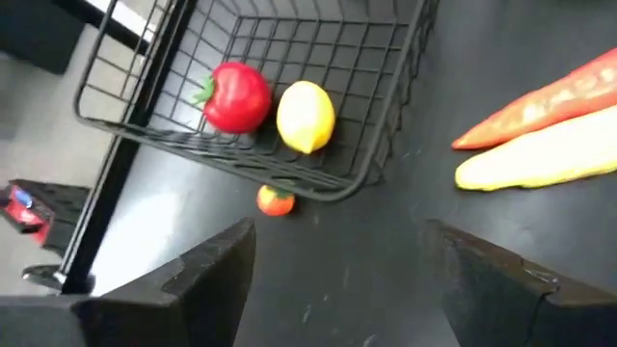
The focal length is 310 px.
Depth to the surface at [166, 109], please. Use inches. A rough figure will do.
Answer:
That's 16 inches.
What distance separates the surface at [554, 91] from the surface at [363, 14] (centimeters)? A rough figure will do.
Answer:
19 centimeters or so.
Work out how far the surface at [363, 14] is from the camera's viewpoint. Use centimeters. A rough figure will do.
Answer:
Around 32 centimeters.
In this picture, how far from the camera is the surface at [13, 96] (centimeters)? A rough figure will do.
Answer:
I'd estimate 237 centimeters.
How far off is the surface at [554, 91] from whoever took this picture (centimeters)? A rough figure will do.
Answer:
Approximately 21 centimeters.
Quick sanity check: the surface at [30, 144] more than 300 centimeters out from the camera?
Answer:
No
